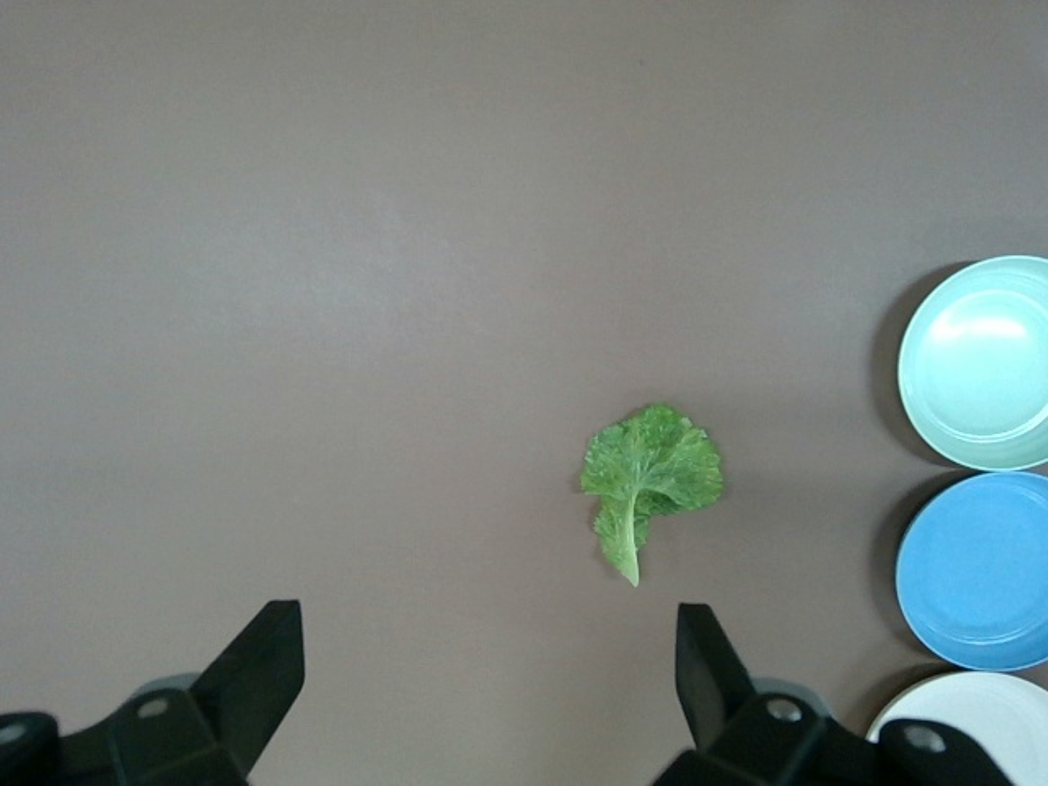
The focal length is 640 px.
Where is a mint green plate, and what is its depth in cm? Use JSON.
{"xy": [973, 356], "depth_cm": 59.4}
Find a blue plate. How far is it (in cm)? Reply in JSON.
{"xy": [973, 555], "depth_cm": 61.7}
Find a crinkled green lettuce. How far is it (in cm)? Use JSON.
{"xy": [652, 465], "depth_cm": 60.5}
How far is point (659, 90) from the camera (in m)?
0.586
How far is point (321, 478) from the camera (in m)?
0.635
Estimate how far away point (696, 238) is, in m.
0.600
